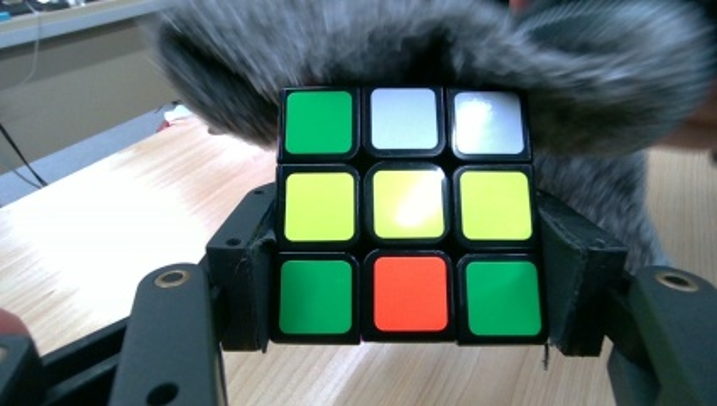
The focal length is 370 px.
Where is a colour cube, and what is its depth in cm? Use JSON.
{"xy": [410, 266], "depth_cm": 8.2}
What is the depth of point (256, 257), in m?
0.074
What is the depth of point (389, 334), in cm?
7.9
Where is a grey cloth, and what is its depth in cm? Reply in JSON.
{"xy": [633, 43], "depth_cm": 9.4}
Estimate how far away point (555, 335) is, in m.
0.077
